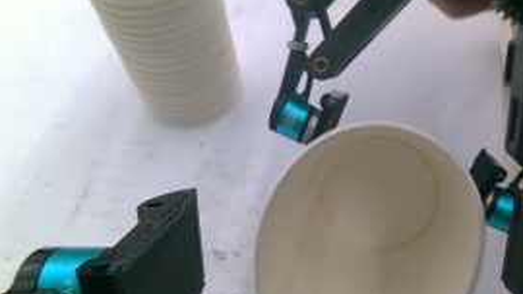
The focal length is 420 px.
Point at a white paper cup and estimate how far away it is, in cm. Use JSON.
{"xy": [163, 16], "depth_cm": 22.2}
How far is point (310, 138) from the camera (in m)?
0.157
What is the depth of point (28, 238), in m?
0.252
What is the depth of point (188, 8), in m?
0.226
